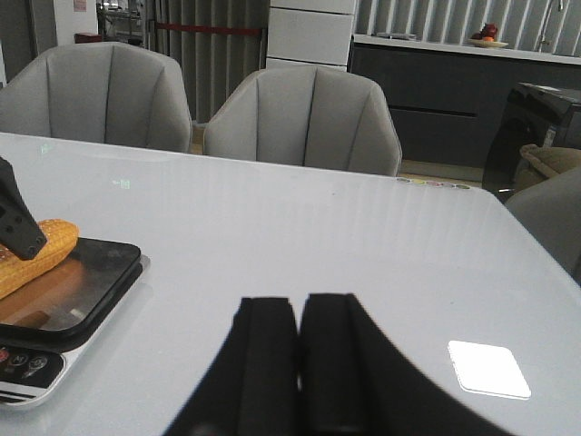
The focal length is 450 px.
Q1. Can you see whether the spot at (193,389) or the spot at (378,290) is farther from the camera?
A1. spot at (378,290)

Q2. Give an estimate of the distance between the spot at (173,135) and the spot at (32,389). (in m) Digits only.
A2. 0.86

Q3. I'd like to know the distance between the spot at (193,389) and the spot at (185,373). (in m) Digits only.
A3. 0.02

